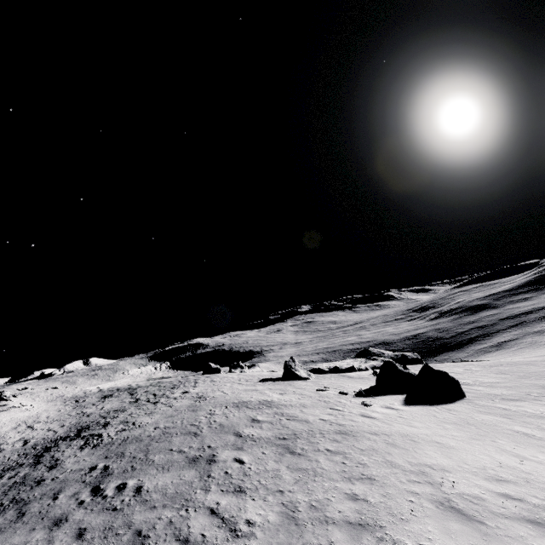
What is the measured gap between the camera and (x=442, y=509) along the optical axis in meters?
6.97

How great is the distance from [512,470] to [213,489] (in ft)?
32.7

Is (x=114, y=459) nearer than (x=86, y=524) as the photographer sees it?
No

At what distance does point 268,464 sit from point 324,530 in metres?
4.08

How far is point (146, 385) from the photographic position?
4097 cm

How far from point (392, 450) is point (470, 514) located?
398cm

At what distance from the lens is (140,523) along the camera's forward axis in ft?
26.6

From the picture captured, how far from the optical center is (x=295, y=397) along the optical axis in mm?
20797

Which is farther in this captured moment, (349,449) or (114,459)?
(114,459)

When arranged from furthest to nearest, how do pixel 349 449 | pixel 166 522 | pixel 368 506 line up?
pixel 349 449 > pixel 166 522 > pixel 368 506

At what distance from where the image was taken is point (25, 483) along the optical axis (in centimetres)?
1327

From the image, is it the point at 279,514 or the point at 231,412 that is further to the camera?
the point at 231,412

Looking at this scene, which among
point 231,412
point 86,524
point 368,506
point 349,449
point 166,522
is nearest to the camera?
point 368,506

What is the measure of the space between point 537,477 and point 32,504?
716 inches

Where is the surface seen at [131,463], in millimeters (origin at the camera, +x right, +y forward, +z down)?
(-6525, 12617, 8852)

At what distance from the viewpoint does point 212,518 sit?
25.4ft

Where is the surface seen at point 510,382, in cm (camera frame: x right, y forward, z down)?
(2248, 2573, 1041)

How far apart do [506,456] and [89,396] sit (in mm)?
47606

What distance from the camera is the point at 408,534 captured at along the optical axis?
6.22m

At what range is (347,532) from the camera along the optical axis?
6508 mm

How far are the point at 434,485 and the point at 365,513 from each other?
2.57 metres

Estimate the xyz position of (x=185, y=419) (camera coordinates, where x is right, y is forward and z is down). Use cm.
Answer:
(-577, 1802, 971)

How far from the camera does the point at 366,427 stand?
13.3 metres
